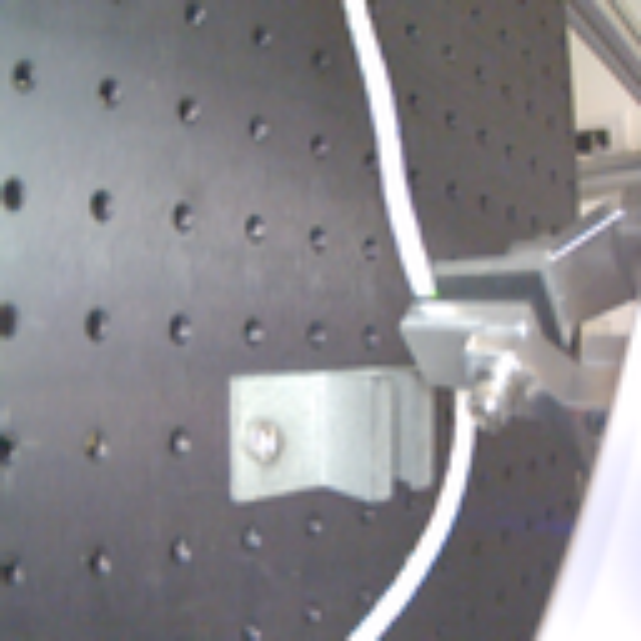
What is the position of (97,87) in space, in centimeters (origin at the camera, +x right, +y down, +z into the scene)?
(-6.1, -4.9, 13.3)

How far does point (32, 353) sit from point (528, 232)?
23.9cm

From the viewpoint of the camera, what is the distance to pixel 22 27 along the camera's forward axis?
0.120 metres

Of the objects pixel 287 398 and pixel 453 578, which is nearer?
pixel 287 398

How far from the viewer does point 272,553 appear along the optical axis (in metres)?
0.167

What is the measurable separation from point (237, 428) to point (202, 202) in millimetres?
52

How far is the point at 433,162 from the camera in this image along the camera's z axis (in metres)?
0.217

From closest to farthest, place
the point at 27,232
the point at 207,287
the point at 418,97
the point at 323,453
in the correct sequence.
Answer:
the point at 27,232
the point at 207,287
the point at 323,453
the point at 418,97

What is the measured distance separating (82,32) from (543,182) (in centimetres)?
24.5

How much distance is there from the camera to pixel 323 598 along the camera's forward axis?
180 mm

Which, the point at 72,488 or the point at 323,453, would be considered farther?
the point at 323,453

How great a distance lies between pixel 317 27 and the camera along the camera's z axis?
18.0 cm

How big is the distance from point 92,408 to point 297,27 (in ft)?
0.385

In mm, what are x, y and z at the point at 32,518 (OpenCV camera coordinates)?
(-74, 39, 122)

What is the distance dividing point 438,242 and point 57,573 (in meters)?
0.172

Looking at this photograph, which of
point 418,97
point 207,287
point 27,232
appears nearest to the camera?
point 27,232

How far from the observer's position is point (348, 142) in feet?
0.619

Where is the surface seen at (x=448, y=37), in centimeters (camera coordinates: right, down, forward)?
(6.1, -9.8, 22.6)

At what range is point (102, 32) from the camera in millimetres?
134

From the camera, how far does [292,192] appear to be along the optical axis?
0.569ft

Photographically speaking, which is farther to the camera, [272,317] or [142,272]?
[272,317]

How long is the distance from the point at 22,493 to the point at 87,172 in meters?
0.066

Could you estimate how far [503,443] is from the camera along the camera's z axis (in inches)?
9.81
